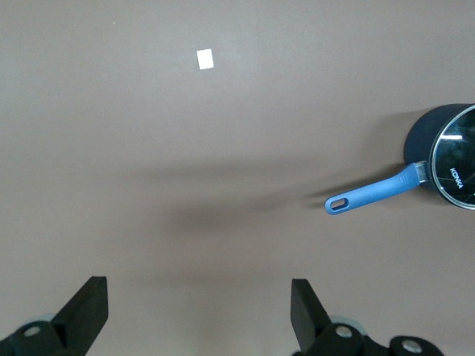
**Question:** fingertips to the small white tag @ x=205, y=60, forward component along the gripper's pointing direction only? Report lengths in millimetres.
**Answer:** ~381 mm

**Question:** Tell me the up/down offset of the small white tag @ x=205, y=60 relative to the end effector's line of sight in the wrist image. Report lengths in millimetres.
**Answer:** up: 209 mm

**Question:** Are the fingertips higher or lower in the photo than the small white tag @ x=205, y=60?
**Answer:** lower

